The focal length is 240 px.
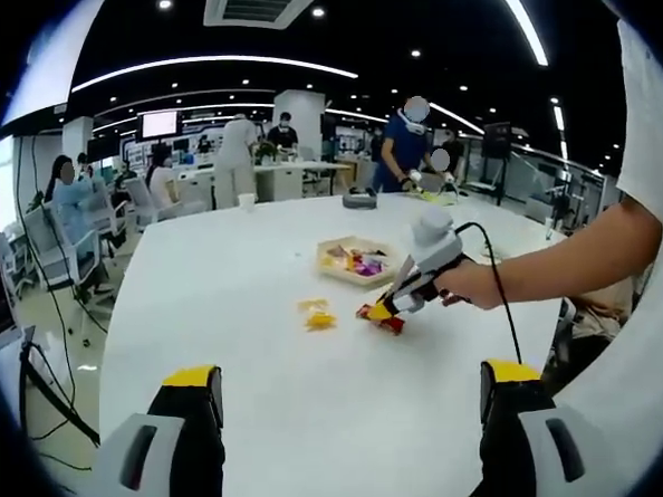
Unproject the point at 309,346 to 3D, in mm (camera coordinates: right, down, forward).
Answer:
(-34, 148, 336)

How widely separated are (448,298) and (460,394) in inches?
6.13

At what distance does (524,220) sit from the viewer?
1.329m

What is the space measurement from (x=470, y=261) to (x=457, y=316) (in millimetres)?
184

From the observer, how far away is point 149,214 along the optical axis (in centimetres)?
161.8

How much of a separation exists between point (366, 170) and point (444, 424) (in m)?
4.863

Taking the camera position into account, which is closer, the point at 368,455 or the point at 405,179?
the point at 368,455

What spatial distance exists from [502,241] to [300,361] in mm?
964

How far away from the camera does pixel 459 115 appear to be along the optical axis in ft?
15.267

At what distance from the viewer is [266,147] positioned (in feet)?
9.944

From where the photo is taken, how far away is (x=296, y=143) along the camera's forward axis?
4.039m

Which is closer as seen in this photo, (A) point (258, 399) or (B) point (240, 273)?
(A) point (258, 399)

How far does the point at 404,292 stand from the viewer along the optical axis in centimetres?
32.0

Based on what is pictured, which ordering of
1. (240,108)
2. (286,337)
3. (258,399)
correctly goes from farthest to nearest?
(240,108) > (286,337) > (258,399)

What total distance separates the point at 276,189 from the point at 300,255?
244.4 centimetres

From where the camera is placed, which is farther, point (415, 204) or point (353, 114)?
point (353, 114)

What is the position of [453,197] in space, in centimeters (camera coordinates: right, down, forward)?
(95.6, -41.4, 166.0)

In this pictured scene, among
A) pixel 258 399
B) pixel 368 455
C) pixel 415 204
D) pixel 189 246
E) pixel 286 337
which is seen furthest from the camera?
pixel 415 204

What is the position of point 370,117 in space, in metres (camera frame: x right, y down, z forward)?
(0.975, -3.498, 5.582)

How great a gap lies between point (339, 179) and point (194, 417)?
14.324ft

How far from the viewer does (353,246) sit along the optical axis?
25.88 inches

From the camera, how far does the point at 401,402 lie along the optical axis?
246 mm

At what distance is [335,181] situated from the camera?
434.5cm
